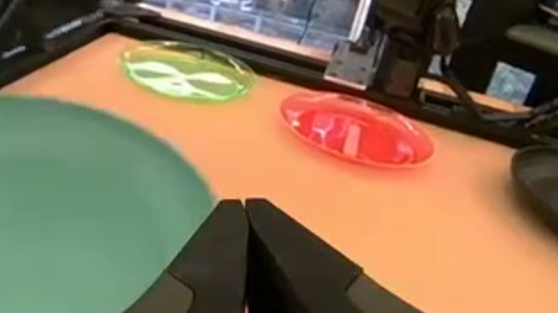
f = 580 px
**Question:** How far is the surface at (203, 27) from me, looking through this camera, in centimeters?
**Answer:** 75 centimeters.

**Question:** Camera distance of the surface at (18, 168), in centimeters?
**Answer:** 36 centimeters.

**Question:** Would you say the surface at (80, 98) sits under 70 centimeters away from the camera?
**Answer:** Yes.

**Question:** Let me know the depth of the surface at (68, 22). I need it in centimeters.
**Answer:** 36 centimeters.

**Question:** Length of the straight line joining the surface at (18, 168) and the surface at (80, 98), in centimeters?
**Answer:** 17 centimeters.

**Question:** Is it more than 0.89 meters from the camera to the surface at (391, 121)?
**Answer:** No.

